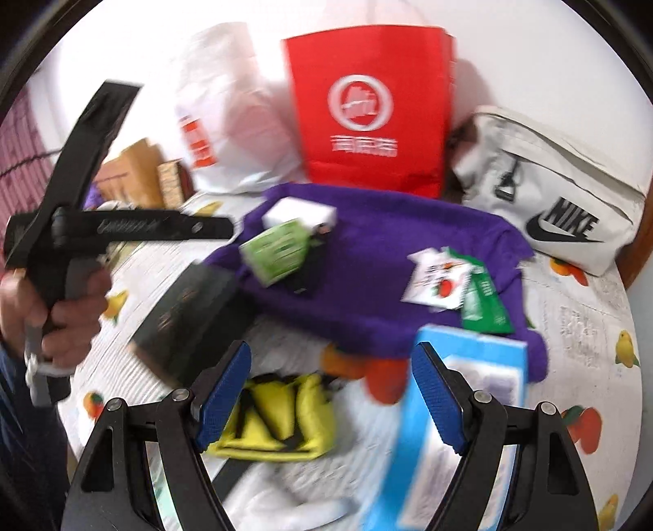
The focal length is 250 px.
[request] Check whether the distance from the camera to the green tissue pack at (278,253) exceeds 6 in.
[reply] Yep
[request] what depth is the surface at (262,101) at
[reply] 34.7 cm
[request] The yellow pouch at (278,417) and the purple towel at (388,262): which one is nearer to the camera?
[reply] The yellow pouch
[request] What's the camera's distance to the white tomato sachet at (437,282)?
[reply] 23.6 cm
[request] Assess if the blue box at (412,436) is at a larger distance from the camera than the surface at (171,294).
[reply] Nope
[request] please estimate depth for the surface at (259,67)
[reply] 28.9 cm
